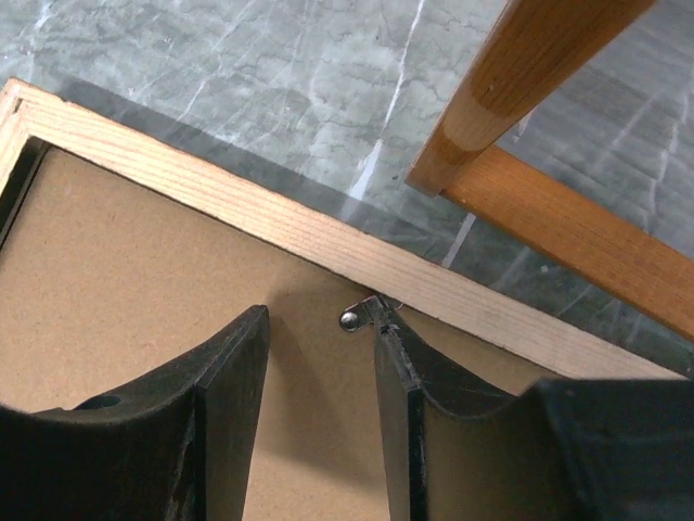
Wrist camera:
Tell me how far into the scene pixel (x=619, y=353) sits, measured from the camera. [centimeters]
Roughly 14.5 cm

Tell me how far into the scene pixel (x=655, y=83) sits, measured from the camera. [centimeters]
Roughly 16.5 cm

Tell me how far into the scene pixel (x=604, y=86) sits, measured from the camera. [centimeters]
Roughly 16.5 cm

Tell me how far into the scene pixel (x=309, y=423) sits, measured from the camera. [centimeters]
Roughly 15.6 cm

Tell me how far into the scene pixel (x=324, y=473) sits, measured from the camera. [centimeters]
Roughly 15.5 cm

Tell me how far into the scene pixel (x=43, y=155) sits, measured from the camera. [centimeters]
Roughly 15.5 cm

